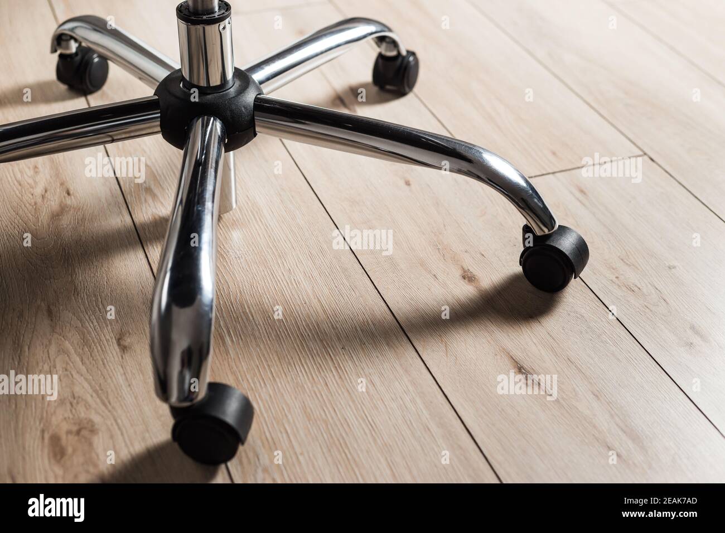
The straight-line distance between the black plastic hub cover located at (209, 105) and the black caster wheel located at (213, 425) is 10.6 inches.
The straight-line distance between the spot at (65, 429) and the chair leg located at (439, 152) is 13.9 inches.
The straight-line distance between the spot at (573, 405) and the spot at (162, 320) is 12.5 inches.
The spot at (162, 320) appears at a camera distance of 27.7 inches.
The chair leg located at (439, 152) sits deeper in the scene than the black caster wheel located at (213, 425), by 5.0 inches.
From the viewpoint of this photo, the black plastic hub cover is 33.7 inches away.
